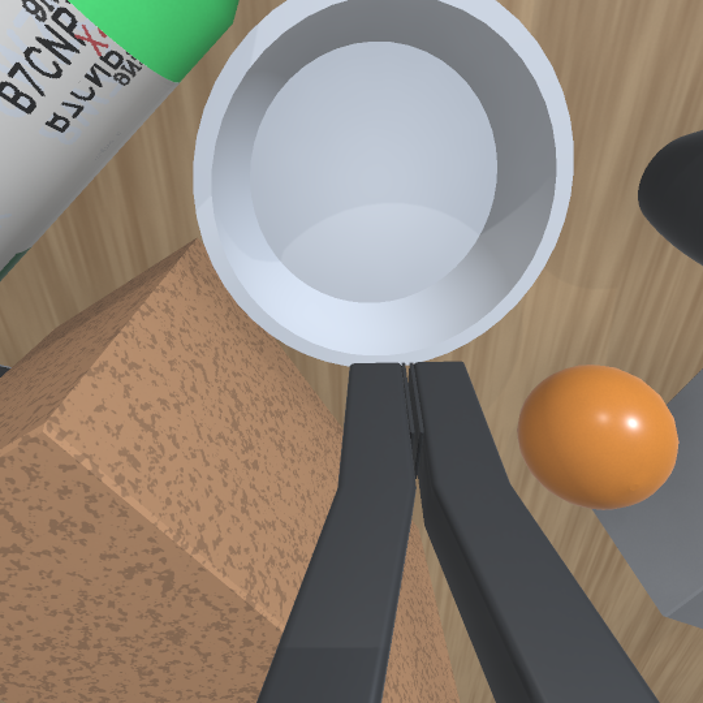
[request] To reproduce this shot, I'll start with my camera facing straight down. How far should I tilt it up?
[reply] About 29°.
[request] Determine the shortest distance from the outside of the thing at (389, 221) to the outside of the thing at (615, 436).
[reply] About 0.045 m.
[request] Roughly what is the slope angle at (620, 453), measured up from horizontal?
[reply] About 30°.
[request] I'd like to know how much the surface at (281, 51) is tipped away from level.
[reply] About 78°.
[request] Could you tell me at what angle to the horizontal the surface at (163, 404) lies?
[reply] About 90°.
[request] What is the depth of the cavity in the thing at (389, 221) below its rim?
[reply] About 0.029 m.
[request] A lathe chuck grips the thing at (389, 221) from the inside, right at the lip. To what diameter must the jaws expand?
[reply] About 0.098 m.
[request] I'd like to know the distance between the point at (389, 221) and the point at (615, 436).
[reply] About 0.108 m.
